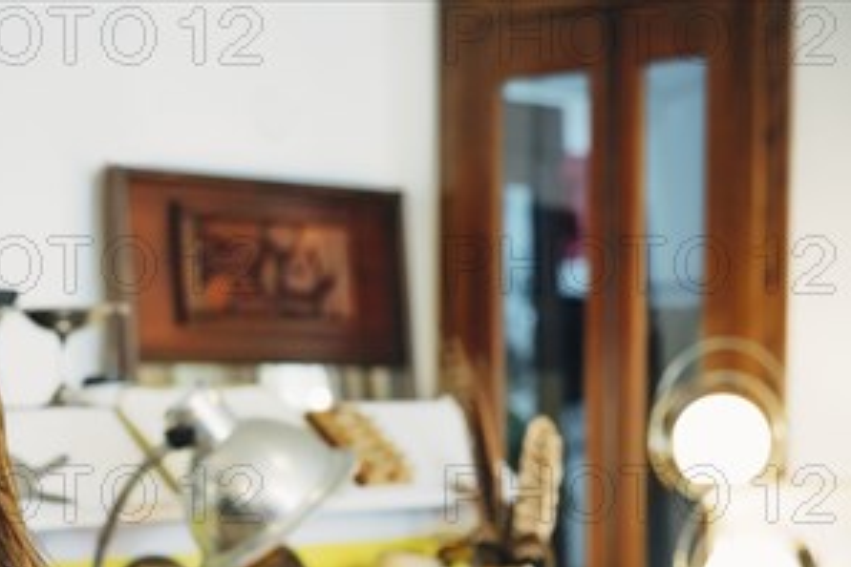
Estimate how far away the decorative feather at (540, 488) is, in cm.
397.3
